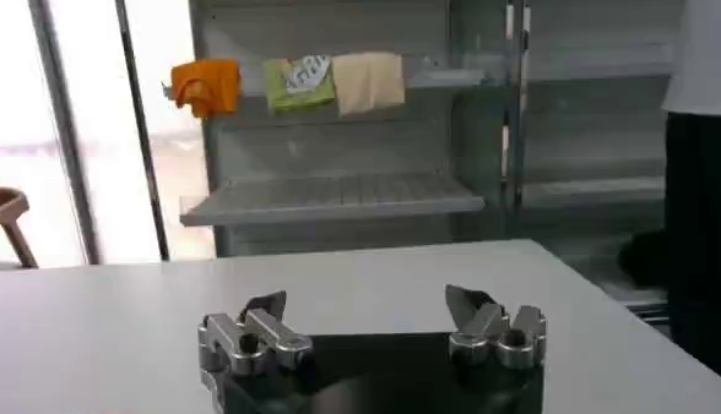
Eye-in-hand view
1. Quick one: depth of the point at column 14, row 190? Measure in m.
1.64 meters.
2. Which of the point at column 6, row 251 and the point at column 244, row 83 is at the greater distance from the camera?
The point at column 6, row 251.
3. Hey, which is nearer the camera, the point at column 435, row 53 or the point at column 177, row 135?
The point at column 435, row 53.
4. Find the distance between the point at column 464, row 233 and the camera. Measure in m.
1.48 meters.
5. how far away is the point at column 435, row 53 from the point at column 244, row 83
Measure in m.
0.73 meters.
6. Distance of the point at column 43, row 265 from the lens? Measure in m.
1.92 meters.
